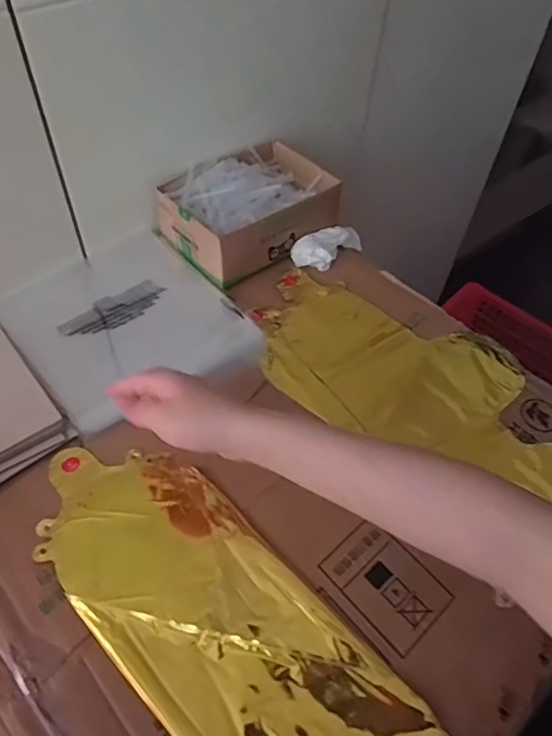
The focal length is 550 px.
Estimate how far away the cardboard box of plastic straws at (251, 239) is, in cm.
65.8
